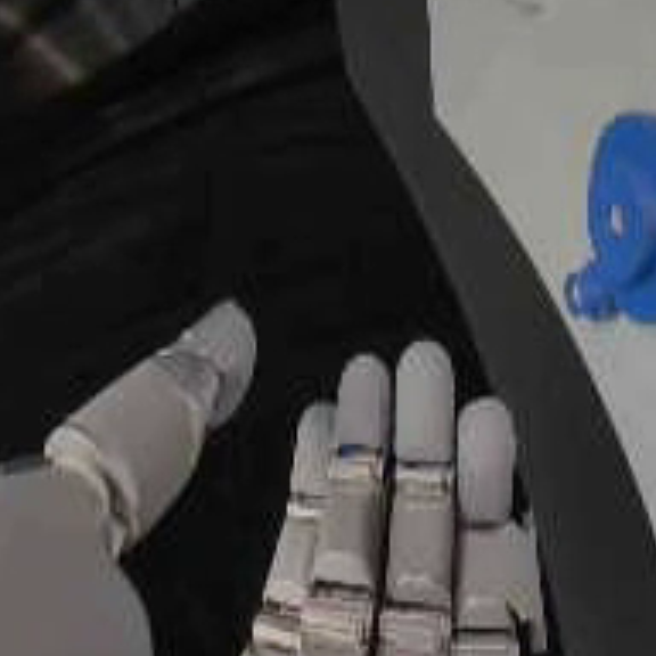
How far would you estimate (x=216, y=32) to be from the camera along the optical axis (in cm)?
104.9

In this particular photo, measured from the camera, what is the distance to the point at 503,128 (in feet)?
0.838

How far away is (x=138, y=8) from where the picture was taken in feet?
3.157

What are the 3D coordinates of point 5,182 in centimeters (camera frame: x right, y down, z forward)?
(-88.8, -40.4, 114.0)

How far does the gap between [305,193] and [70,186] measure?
662 millimetres

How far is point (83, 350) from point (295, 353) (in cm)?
39.7

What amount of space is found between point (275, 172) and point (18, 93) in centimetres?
70.1

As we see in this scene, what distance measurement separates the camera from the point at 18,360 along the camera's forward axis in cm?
79.1

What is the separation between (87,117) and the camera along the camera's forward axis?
1100mm

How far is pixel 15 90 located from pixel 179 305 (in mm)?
734

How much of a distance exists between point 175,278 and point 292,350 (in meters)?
0.270

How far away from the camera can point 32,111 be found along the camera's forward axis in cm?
104.4

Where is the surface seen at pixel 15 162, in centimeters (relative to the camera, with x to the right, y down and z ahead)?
(-82.9, -43.6, 111.5)

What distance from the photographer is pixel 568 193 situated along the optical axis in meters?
0.203

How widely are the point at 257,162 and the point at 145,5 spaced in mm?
407

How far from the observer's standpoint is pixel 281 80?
1.106 metres

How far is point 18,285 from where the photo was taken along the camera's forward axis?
92.7 cm

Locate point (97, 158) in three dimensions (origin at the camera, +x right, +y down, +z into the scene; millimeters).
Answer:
(-572, -391, 1129)
